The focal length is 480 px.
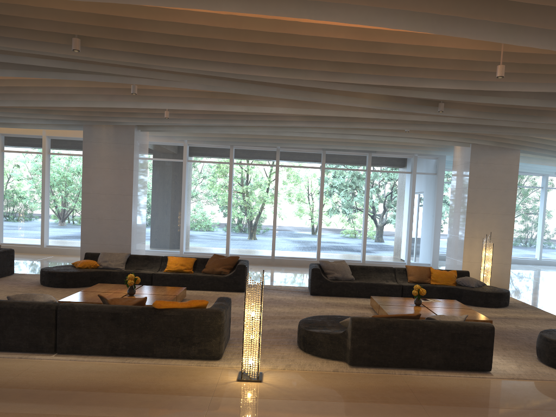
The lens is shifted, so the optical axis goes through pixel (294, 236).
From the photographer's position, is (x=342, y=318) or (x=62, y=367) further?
(x=342, y=318)

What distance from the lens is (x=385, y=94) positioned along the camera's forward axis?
7648 mm

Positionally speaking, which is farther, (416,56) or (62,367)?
(416,56)

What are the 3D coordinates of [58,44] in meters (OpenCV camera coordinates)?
(-2.80, -2.28, 5.72)

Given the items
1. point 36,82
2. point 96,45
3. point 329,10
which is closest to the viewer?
point 329,10

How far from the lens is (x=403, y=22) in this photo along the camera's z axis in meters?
4.41

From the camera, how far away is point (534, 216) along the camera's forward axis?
18778 mm

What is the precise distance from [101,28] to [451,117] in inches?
238

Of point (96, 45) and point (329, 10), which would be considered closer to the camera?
point (329, 10)

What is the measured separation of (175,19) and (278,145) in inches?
335

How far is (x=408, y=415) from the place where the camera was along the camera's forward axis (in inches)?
172

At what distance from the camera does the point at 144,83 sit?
7104 mm

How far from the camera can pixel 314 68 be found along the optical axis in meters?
6.17

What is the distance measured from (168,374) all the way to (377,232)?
34.7 feet

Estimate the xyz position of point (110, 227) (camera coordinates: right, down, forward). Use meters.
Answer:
(-4.57, -0.21, 11.94)

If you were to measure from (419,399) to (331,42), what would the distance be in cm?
418

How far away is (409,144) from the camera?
13.4 metres

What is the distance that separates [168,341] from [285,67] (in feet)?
12.0

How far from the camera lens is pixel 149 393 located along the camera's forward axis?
4.55 metres

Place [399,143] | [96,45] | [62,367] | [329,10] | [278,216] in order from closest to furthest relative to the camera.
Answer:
[329,10]
[62,367]
[96,45]
[399,143]
[278,216]

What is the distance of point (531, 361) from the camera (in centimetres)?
611

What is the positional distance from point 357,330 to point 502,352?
2.34 m

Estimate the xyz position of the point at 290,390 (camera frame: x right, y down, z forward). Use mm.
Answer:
(-45, 1539, 4802)
